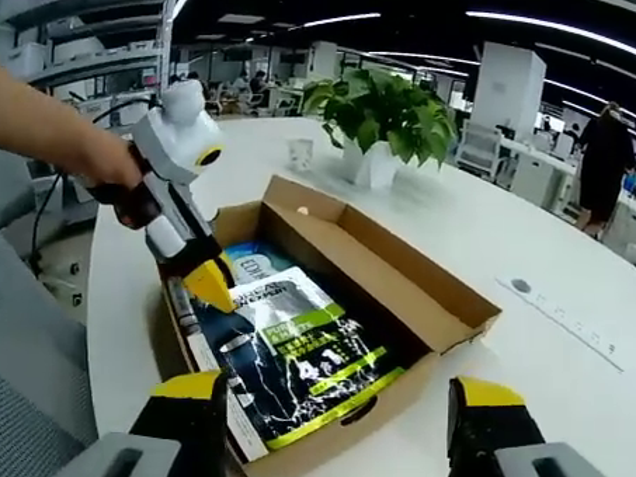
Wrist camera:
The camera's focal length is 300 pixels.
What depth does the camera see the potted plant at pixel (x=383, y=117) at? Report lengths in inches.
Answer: 23.7 inches
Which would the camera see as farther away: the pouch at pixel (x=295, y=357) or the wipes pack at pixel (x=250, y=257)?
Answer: the wipes pack
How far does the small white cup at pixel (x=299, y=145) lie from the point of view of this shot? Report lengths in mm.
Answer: 777 millimeters
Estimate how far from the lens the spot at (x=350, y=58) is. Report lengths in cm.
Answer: 571.9 centimeters
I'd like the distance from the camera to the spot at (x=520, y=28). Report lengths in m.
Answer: 3.057 meters
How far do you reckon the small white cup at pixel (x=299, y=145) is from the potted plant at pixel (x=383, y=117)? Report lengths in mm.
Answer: 261 millimeters
